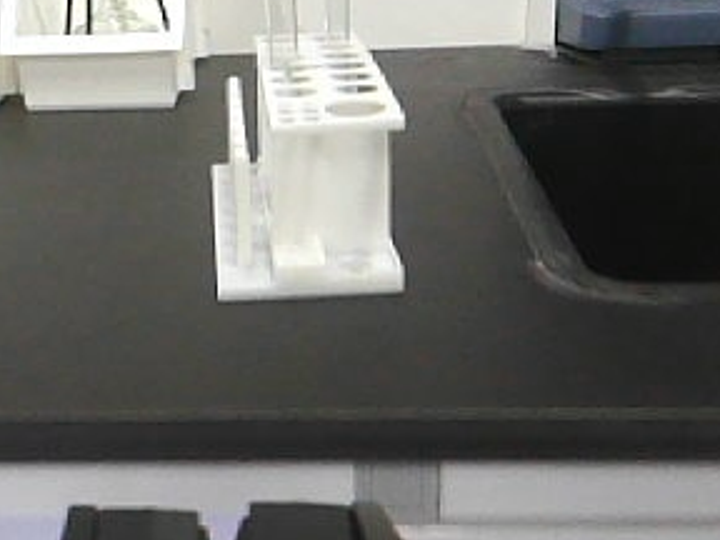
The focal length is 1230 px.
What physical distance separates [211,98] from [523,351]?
52.4cm

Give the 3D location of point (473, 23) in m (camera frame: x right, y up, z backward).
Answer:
(0.109, 0.240, -1.228)

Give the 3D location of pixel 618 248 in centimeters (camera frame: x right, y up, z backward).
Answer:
(21.5, 1.8, -107.8)

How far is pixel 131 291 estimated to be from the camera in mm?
655

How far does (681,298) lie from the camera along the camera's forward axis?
64.9 centimetres

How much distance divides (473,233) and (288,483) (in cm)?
24.9

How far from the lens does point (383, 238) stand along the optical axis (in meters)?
0.675

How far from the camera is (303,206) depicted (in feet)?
2.138

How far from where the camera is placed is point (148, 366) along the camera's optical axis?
57.5 cm

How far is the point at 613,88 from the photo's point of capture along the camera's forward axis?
105.9 centimetres

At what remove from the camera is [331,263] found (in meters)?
0.657

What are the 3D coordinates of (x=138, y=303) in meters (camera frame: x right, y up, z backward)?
(-0.116, -0.018, -0.641)

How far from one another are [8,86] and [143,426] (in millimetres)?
607

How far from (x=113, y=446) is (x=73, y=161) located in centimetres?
39.7

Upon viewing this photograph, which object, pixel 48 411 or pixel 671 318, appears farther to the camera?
pixel 671 318

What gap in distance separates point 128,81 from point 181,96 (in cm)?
5.4

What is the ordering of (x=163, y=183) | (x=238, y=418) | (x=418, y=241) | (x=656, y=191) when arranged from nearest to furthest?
1. (x=238, y=418)
2. (x=418, y=241)
3. (x=163, y=183)
4. (x=656, y=191)

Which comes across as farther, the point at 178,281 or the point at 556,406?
the point at 178,281

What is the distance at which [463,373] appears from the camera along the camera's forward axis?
0.570m

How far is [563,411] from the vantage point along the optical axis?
54.0cm

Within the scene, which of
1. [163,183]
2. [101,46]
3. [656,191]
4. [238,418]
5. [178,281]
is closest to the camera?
[238,418]

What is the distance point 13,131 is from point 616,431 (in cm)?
59.7
